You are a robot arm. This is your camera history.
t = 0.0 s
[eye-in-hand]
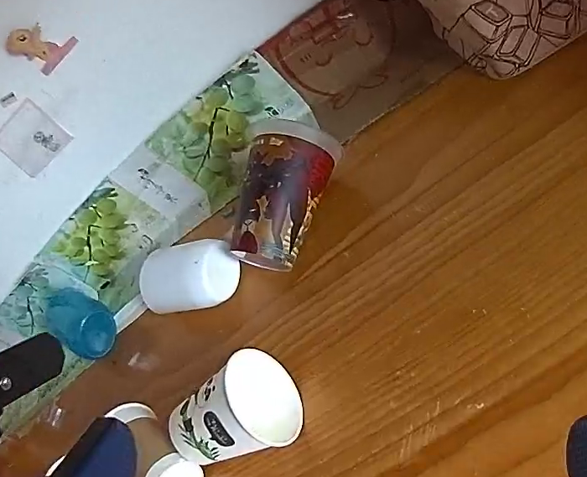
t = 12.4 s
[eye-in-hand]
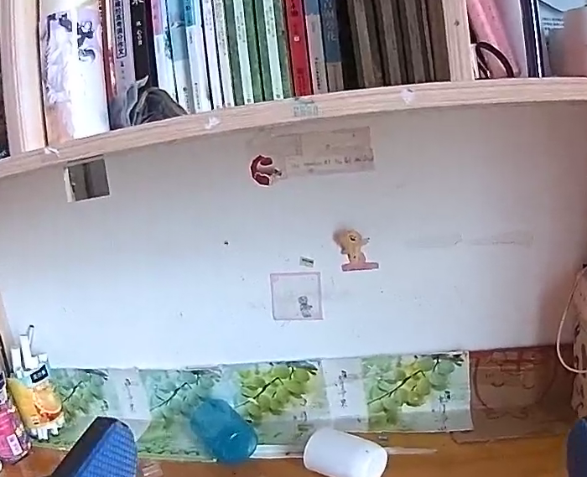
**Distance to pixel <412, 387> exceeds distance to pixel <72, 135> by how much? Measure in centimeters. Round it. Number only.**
28

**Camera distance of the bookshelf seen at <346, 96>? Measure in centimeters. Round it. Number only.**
36

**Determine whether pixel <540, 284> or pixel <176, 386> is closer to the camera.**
pixel <540, 284>

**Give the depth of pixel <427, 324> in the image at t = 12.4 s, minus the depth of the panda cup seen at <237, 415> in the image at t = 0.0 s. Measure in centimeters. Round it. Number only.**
38

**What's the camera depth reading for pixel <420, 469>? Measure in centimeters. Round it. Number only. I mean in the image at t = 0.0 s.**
29

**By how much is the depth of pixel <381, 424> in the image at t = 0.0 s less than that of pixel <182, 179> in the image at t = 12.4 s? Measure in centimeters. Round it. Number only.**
40

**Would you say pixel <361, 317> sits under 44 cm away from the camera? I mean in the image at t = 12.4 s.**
No.

